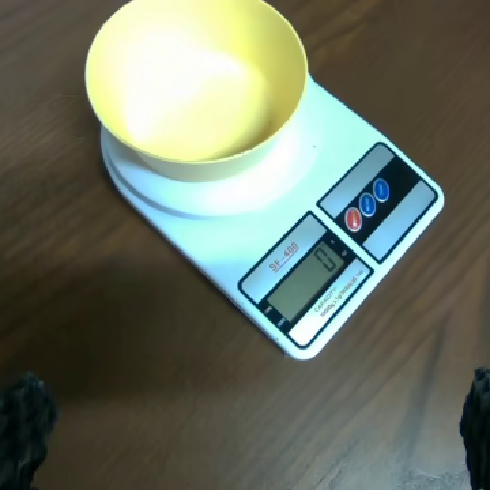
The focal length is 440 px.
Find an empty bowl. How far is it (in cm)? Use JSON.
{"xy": [198, 89], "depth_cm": 28.0}
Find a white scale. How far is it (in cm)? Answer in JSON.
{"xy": [347, 259], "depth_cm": 27.4}
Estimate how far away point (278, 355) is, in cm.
26.5
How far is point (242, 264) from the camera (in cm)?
26.4
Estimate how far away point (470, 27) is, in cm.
37.4
